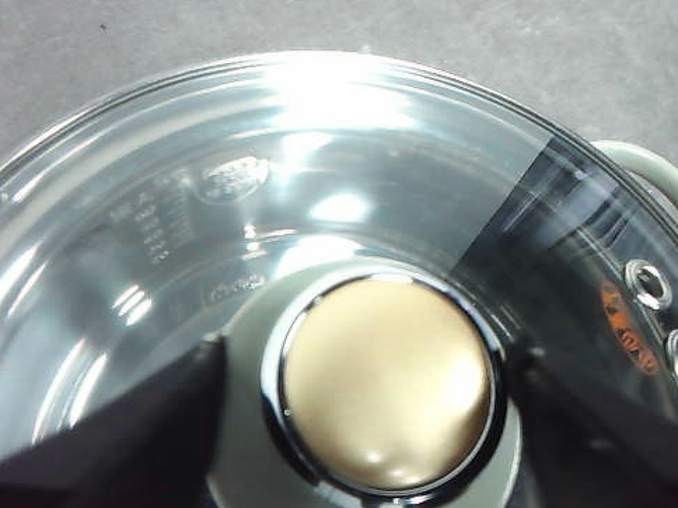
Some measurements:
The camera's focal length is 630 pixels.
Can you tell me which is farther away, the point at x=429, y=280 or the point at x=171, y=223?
The point at x=171, y=223

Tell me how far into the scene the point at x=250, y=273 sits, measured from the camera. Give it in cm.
Approximately 22.8 cm

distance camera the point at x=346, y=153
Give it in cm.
Approximately 22.1 cm

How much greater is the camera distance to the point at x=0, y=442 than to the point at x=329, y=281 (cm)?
Approximately 6.0 cm

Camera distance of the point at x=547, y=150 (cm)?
Approximately 21.5 cm

